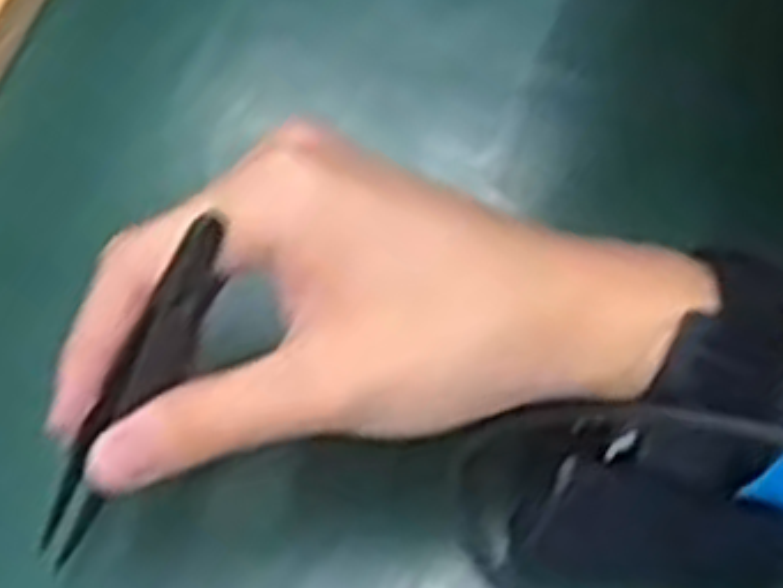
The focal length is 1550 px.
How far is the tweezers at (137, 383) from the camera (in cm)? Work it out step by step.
Edge pixels: (223, 222), (44, 551)
Actual span across the view ≈ 9.3 cm
Apparent span = √((223 - 44)² + (551 - 222)²) = 375 px
Depth = focal length × actual span / apparent span = 1550 × 9.3 / 375 = 38.4 cm
